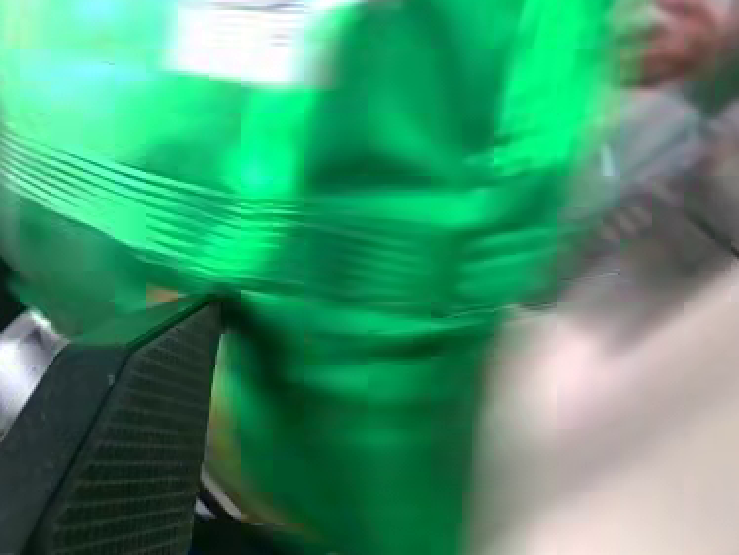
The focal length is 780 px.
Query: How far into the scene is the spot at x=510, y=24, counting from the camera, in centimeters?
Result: About 9.7 cm.
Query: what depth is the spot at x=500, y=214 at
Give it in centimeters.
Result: About 9.8 cm.
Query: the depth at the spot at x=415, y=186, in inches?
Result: About 3.8 in.
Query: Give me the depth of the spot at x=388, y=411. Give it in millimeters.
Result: About 105 mm.
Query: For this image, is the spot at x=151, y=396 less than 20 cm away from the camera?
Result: Yes.
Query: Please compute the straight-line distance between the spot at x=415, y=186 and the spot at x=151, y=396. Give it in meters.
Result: About 0.040 m.
